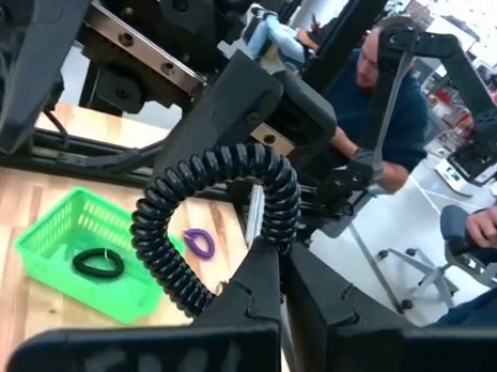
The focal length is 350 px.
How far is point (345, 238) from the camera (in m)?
2.367
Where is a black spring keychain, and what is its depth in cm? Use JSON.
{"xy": [102, 272], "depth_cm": 41.0}
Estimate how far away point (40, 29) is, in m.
0.099
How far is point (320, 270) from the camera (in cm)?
8.3
